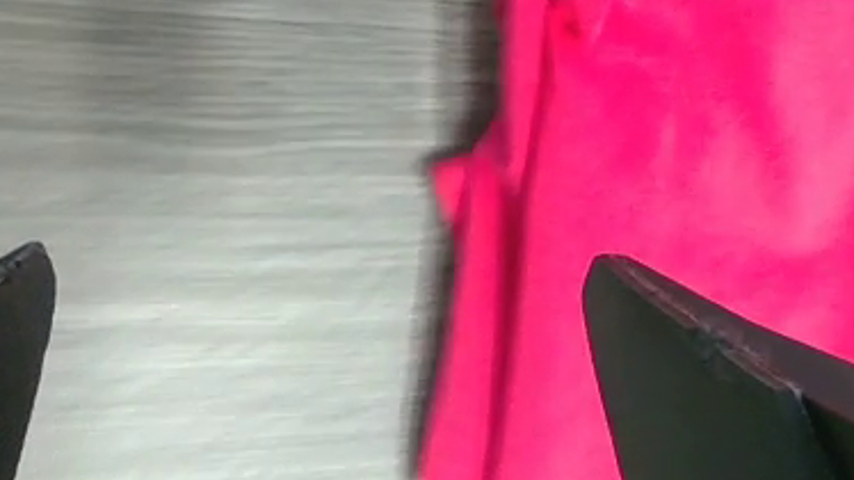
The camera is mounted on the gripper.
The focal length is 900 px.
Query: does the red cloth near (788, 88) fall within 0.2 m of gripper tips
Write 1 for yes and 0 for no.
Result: 1
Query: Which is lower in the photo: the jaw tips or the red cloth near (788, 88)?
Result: the jaw tips
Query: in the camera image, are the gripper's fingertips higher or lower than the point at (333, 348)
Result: higher
